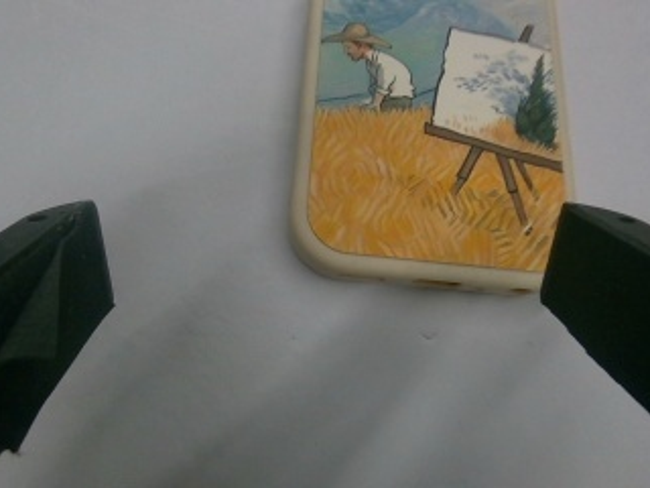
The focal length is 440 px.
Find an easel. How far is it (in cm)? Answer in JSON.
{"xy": [510, 157], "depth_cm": 12.3}
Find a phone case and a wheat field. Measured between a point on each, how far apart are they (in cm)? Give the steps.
Phone case: pixel (433, 171), depth ≈ 11.9 cm
Wheat field: pixel (388, 212), depth ≈ 11.5 cm
Offset in the image plane ≈ 1.7 cm
Depth offset = 11.9 − 11.5 = 0.4 cm
Distance = √(offset in the image plane² + depth offset²) = √(1.7² + 0.4²) = 1.7 cm
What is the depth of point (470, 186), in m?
0.119
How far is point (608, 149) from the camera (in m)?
0.141
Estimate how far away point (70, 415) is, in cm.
10.5
